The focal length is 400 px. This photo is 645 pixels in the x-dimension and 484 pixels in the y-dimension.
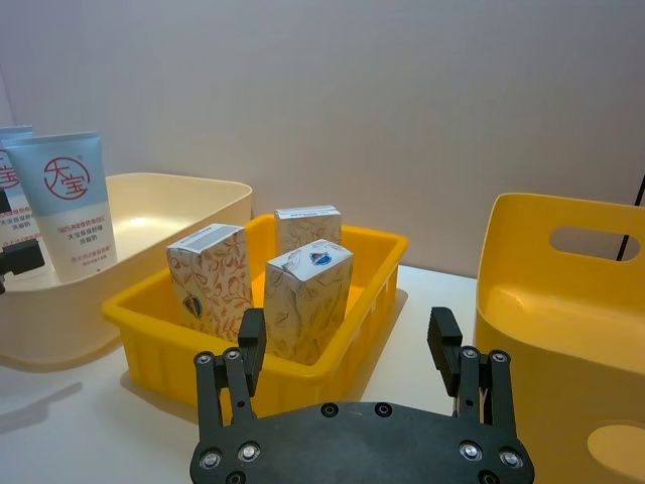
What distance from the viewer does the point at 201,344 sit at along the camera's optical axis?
0.249 meters

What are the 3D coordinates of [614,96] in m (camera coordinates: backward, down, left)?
(-0.380, -0.141, -0.281)

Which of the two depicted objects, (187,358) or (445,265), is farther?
(445,265)

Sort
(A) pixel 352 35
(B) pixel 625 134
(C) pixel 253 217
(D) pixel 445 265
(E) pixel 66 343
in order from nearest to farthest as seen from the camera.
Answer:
(E) pixel 66 343 < (B) pixel 625 134 < (A) pixel 352 35 < (D) pixel 445 265 < (C) pixel 253 217

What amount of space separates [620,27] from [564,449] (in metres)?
0.377

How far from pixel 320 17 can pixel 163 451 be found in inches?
17.93

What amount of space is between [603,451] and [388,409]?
24.8 centimetres

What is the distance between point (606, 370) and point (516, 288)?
302 mm

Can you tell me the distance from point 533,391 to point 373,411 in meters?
0.110

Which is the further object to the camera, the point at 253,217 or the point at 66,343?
the point at 253,217

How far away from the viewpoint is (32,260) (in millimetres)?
249

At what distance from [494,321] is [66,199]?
428 millimetres

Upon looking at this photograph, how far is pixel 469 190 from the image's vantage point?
462 millimetres

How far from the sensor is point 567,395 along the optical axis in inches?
6.99

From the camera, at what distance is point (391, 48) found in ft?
1.441

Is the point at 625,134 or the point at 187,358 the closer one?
the point at 187,358

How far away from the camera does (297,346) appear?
0.289m

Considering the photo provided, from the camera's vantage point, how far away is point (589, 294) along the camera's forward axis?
421 mm

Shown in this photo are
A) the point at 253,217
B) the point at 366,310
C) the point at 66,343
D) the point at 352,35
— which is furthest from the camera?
the point at 253,217

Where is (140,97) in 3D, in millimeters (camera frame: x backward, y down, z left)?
(-599, -220, 280)

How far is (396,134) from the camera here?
0.471 meters

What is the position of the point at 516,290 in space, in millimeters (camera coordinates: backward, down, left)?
(-448, 56, -219)

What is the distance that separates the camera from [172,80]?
564 millimetres
